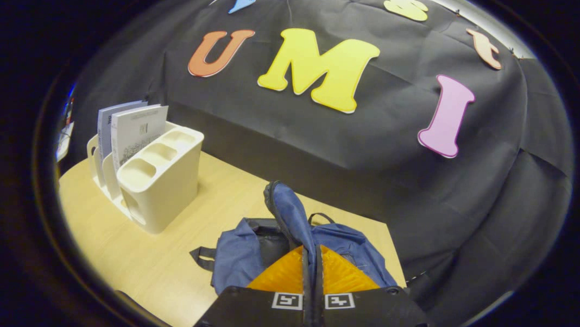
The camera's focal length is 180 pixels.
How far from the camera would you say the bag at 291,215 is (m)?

0.155 m

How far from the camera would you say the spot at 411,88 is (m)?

0.414 m

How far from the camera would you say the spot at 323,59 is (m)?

0.488 m

